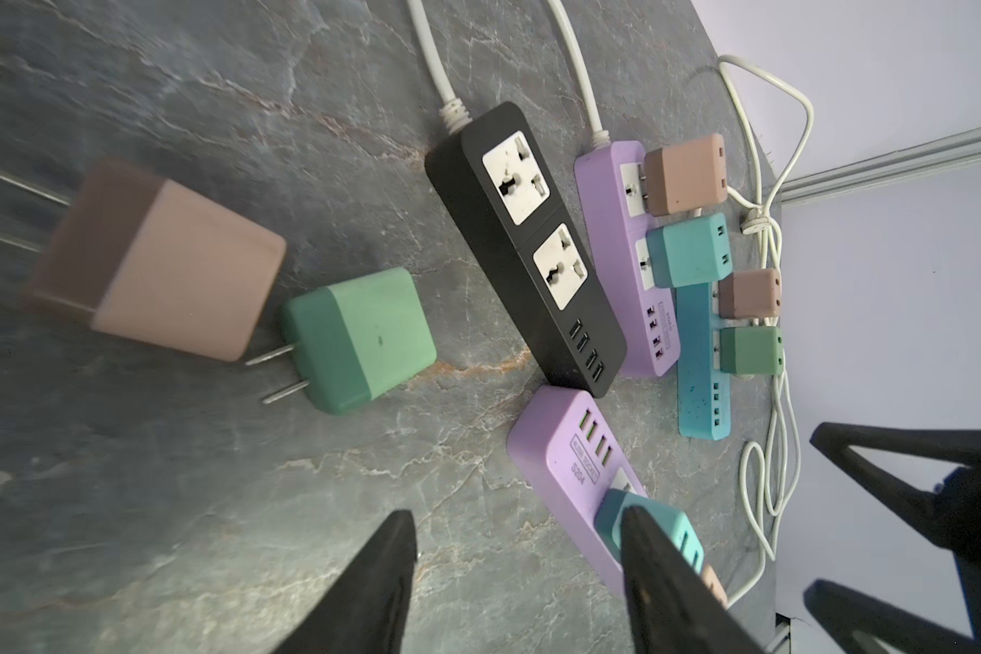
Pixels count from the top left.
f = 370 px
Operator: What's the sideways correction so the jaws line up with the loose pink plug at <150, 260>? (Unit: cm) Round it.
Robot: left by 9 cm
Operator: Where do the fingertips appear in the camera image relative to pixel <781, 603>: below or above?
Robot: above
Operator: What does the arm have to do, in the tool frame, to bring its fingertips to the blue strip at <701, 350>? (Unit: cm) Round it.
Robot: right by 18 cm, down by 9 cm, forward by 23 cm
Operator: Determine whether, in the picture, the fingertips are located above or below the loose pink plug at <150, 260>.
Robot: below
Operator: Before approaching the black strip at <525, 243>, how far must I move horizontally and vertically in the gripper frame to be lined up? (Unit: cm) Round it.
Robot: right by 1 cm, up by 4 cm
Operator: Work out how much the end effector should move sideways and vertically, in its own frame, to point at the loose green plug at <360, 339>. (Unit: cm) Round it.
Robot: left by 5 cm, up by 2 cm
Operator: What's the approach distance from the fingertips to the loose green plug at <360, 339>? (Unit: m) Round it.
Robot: approx. 0.05 m
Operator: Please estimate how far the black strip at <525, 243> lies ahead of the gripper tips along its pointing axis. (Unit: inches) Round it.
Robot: approx. 5 in
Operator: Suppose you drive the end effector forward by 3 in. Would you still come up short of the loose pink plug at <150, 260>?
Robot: no
